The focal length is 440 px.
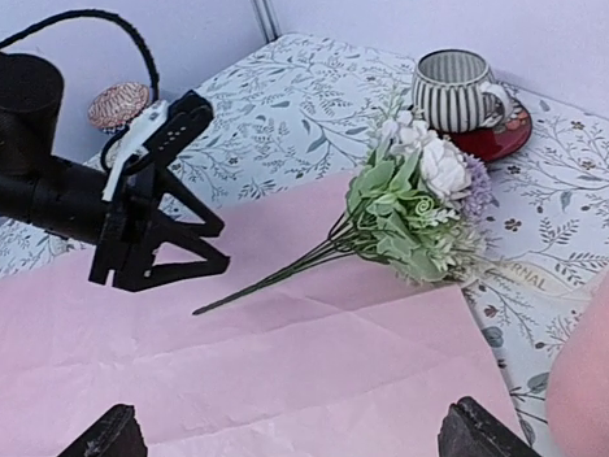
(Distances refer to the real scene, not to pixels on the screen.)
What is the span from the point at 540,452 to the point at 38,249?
639 millimetres

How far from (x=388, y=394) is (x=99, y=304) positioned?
32.4 centimetres

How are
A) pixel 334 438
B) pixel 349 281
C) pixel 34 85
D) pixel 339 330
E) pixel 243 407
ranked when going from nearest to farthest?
pixel 34 85
pixel 334 438
pixel 243 407
pixel 339 330
pixel 349 281

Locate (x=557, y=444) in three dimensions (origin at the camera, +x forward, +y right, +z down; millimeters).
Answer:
(251, 178, 153)

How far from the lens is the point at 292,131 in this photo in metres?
0.594

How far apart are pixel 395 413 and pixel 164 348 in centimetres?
22.0

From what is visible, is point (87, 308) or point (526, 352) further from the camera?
point (87, 308)

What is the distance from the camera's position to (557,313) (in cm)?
32.5

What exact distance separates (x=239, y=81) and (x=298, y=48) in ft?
0.441

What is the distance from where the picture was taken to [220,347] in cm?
38.4

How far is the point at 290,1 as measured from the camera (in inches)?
30.91

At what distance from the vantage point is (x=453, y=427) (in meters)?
0.093

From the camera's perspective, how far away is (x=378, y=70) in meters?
0.654

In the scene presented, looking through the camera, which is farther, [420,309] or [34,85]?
[420,309]

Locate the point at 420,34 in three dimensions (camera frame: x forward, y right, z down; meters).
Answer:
(0.617, 0.180, -0.294)

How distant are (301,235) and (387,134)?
0.478ft

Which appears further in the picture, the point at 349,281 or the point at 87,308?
the point at 87,308

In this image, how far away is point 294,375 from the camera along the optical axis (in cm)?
34.7

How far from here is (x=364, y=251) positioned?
1.275 ft

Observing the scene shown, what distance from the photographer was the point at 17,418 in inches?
14.32

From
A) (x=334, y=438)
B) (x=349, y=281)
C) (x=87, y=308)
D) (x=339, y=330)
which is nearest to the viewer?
(x=334, y=438)

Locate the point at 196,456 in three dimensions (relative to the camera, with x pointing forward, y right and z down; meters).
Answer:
(0.315, -0.084, 0.183)

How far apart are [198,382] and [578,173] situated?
43.8 cm
